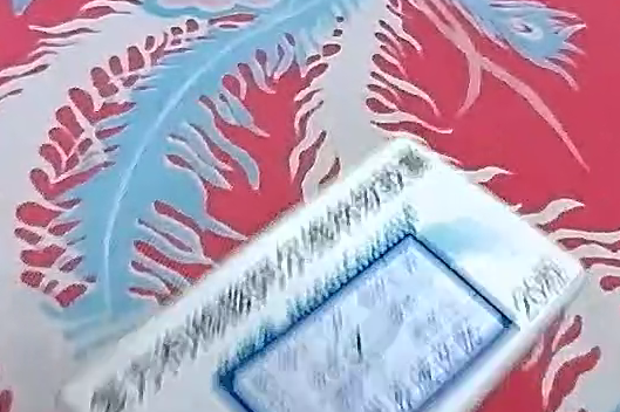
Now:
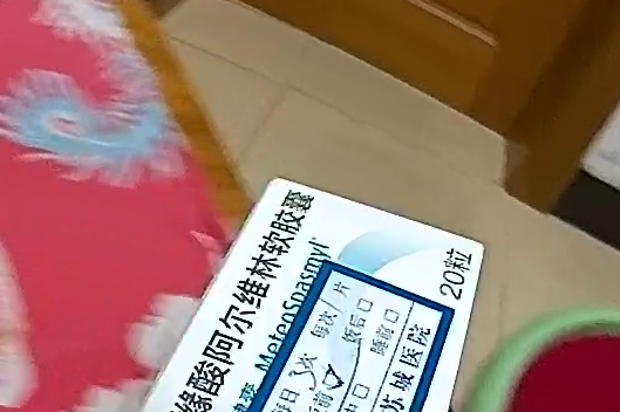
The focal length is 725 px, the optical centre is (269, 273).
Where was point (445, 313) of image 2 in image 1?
moved
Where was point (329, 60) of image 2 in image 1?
out of view
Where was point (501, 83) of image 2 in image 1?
out of view
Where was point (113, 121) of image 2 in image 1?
out of view
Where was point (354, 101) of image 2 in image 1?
out of view
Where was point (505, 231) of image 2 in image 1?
out of view
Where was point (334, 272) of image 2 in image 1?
moved
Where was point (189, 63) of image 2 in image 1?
out of view
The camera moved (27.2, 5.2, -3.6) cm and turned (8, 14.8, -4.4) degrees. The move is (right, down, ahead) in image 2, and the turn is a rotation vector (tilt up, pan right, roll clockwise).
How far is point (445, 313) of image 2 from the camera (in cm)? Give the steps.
Match in image 1: it moved, so can't triangulate
Depth by eye ≈ 13.7 cm
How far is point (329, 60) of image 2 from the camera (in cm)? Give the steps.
Match in image 1: out of view, so can't triangulate
Depth by eye ≈ 151.7 cm
